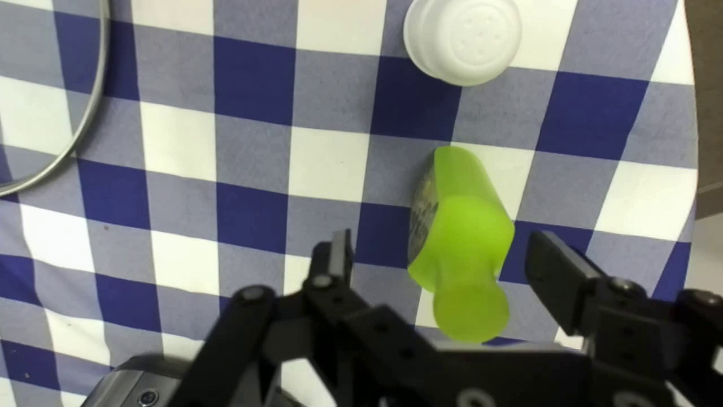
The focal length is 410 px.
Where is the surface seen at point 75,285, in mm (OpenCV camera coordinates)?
(-202, 56, 292)

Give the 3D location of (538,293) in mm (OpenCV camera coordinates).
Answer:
(67, 33, 157)

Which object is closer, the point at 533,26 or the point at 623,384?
the point at 623,384

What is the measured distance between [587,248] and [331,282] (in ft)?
0.610

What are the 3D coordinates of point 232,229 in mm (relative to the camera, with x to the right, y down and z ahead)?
(-82, 16, 262)

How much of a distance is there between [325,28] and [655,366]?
19.3 cm

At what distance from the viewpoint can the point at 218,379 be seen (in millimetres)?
84

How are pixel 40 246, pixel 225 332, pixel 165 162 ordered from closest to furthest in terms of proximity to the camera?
1. pixel 225 332
2. pixel 165 162
3. pixel 40 246

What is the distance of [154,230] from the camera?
0.268 meters

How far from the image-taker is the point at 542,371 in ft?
0.296

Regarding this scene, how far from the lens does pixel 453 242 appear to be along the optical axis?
14.6 centimetres

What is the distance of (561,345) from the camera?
268 mm

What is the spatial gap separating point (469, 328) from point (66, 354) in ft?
1.094

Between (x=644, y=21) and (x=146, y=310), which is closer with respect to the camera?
(x=644, y=21)

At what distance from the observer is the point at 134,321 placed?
11.80 inches

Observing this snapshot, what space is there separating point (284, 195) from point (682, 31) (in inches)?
8.60

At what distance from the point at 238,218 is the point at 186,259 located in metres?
0.051

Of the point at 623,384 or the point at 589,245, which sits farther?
the point at 589,245

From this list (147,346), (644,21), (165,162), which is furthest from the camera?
(147,346)

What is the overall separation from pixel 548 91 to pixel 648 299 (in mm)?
126

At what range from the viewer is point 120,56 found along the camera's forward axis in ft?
0.747

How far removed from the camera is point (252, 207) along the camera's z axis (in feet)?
0.835

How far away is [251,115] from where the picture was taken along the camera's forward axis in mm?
233
